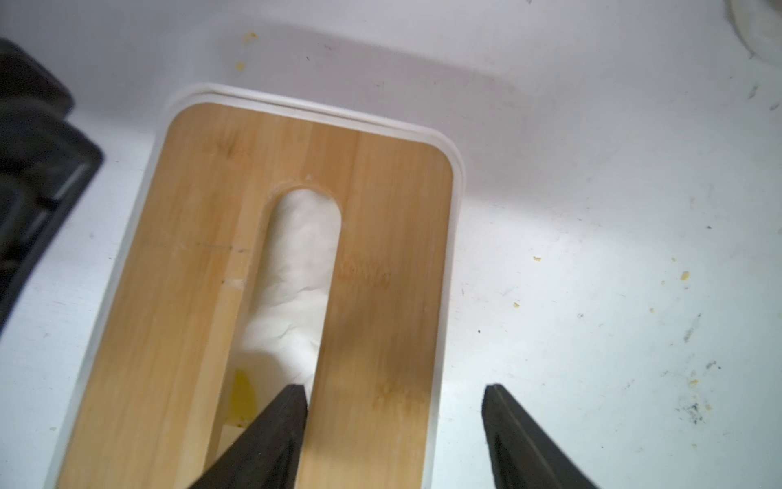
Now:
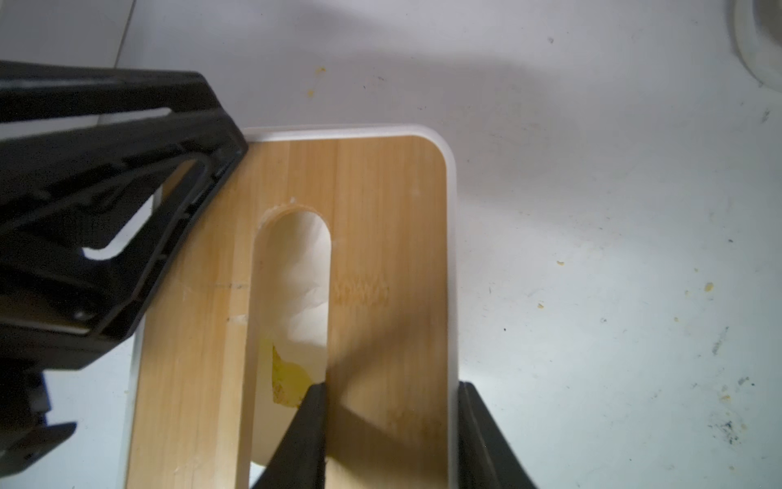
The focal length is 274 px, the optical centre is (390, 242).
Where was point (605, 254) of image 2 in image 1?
[583, 246]
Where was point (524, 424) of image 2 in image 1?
hidden
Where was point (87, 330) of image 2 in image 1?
moved
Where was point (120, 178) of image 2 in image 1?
moved
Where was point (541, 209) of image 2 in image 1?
[517, 200]
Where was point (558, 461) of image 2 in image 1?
hidden
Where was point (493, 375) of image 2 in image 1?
[468, 378]
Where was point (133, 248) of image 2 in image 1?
moved
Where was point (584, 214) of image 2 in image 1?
[563, 204]
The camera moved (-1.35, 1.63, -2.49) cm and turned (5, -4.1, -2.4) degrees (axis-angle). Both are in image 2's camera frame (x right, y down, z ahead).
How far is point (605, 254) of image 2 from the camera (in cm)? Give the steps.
Match in image 1: (583, 246)
Lens distortion: small
Without the rotation = (583, 246) rotated by (-5, 4.1, 2.4) degrees = (615, 280)
Shift in y = 280 - 254 = 26 px
Pixels from centre = 280 - 242 = 38 px
Depth = (focal length × move down - pixels from centre × move ahead) / shift = (274 × 1.63 - 38 × (-2.49)) / 26 = (446.62 - (-94.62)) / 26 = 541.24 / 26 = 20.8 cm
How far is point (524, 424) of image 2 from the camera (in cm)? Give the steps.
Match in image 1: hidden, so can't triangulate
Depth ≈ 21.3 cm
